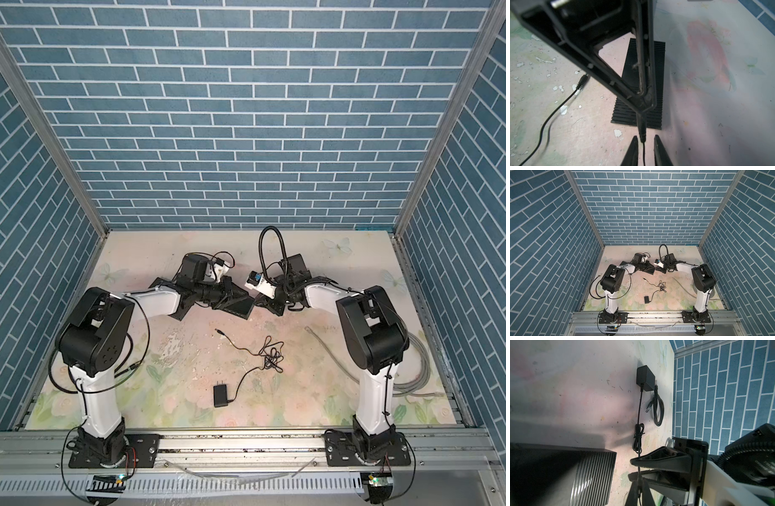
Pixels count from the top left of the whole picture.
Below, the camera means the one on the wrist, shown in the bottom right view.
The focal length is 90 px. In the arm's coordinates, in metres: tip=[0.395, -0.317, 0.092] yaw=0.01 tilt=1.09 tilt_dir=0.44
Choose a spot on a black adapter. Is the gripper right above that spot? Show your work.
Black adapter: pixel (645, 377)
Where the gripper would land: (604, 471)
Offset right in the picture ≈ 0.112 m
Offset up in the picture ≈ 0.148 m
Picture right, in the arm's axes = (cos(yaw), sin(yaw)) = (cos(0.01), sin(0.01)) = (1.000, 0.010)
Picture up, in the arm's axes = (-sin(yaw), cos(yaw)) = (-0.010, 1.000)
Move = offset right × picture right + offset up × picture up = 0.112 × (1.000, 0.010) + 0.148 × (-0.010, 1.000) = (0.111, 0.149) m
New position = tip + move = (0.395, -0.317) + (0.111, 0.149) = (0.506, -0.168) m
Length of the move = √(0.111² + 0.149²) = 0.186 m
Lined up (within 0.02 m)? 0.186 ≥ 0.02, so no
